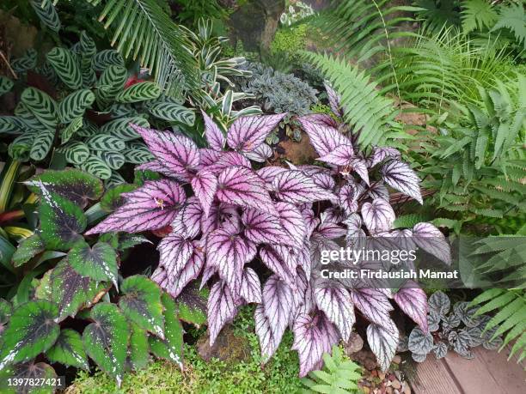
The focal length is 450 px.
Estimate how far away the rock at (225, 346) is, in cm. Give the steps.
Endpoints: (196, 343), (248, 343)
Real size ~ 7.5 cm
Size in pixels = 248 - 196 = 52 px
Depth = focal length * real size / size in pixels = 450 * 7.5 / 52 = 64.9 cm
